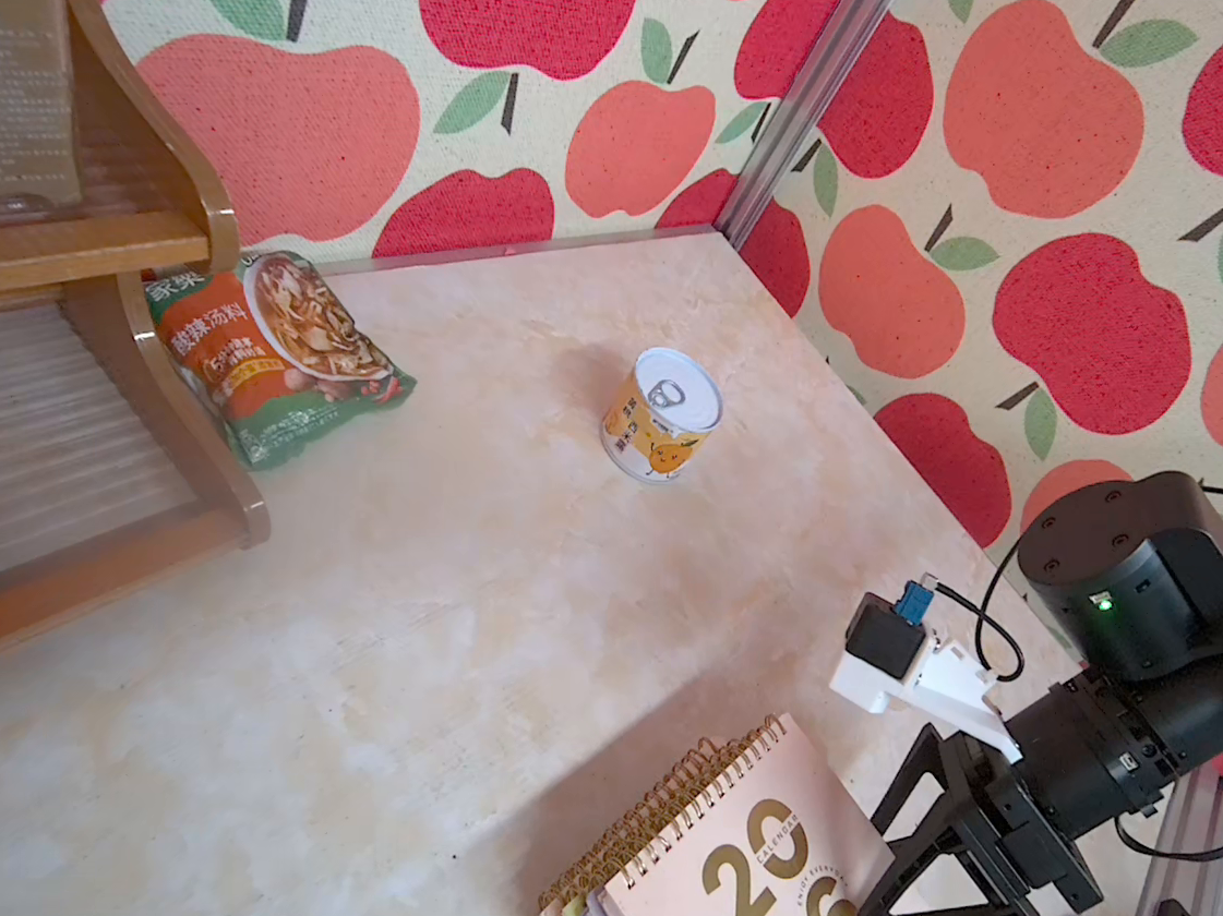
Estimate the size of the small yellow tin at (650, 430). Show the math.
Real span ~ 9.3 cm
Opposite edges: (624, 471), (696, 363)
Span in the image = sqrt((696 - 624)**2 + (471 - 363)**2) = 130 px
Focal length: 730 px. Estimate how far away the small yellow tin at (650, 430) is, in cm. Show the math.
Distance from the camera = focal length * real span / span in the image = 730 * 9.3 / 130 = 52.2 cm
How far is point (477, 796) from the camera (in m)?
0.378
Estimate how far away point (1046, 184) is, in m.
0.674
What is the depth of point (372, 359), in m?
0.464
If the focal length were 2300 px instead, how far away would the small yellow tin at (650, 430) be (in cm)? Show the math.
Distance from the camera = focal length * real span / span in the image = 2300 * 9.3 / 130 = 164.5 cm
